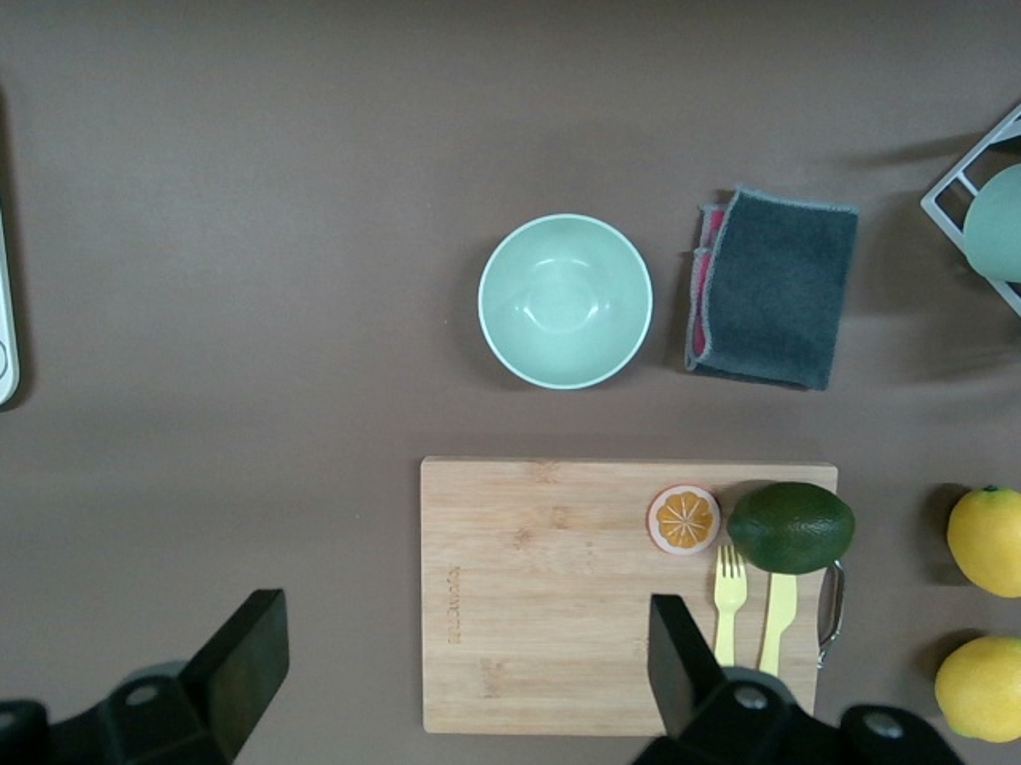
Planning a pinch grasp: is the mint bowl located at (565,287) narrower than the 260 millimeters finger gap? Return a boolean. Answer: True
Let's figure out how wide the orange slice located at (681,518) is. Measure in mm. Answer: 58
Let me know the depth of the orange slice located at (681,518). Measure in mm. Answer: 485
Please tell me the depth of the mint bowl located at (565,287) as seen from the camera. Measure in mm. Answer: 461
